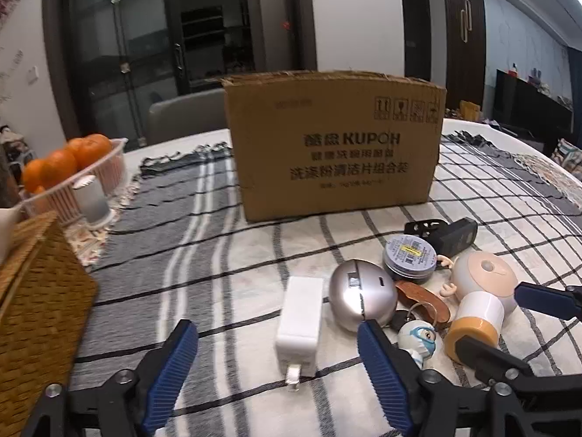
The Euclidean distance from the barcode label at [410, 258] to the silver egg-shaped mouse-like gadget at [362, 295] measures 71 mm.
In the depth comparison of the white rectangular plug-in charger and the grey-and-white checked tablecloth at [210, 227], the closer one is the white rectangular plug-in charger.
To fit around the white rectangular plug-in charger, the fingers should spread 23 mm.
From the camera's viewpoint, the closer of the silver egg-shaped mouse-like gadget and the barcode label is the silver egg-shaped mouse-like gadget.
